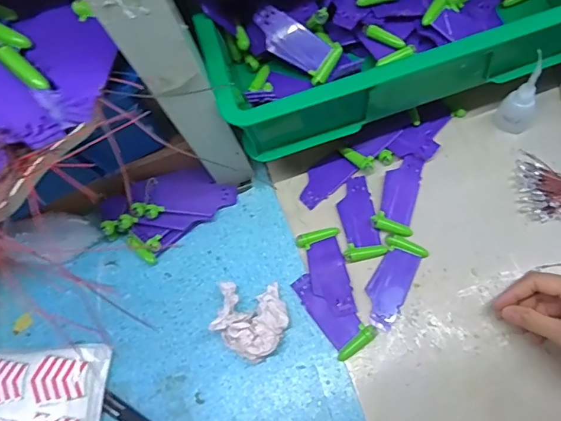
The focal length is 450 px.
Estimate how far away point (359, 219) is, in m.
0.468
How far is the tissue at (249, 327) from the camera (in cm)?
43.1
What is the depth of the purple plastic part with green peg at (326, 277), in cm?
45.3
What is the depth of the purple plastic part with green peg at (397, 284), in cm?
44.9
